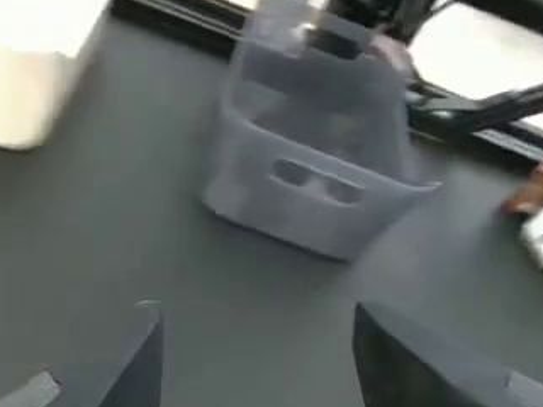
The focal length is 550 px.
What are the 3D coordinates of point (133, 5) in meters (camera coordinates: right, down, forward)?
(-0.132, -0.186, 0.519)

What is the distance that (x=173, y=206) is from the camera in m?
0.367

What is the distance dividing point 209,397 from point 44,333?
0.300ft

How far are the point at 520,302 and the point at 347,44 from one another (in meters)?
0.253

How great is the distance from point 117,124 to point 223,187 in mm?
109

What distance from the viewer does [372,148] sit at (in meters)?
0.449

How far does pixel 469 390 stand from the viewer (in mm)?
71

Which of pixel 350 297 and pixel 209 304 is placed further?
pixel 350 297

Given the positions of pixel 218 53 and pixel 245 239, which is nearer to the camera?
pixel 245 239

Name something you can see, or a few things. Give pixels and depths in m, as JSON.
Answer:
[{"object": "dark bin", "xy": [313, 167], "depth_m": 0.330}]

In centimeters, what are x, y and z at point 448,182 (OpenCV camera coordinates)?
(15.7, -1.8, 52.0)

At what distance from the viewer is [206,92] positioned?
1.565 feet

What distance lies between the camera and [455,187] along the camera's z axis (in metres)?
0.516

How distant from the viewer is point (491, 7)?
873mm

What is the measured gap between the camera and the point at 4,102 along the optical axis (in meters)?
0.313

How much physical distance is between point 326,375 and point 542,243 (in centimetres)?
25.4

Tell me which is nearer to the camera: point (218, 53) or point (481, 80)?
point (218, 53)

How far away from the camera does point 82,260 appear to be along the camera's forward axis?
1.008ft
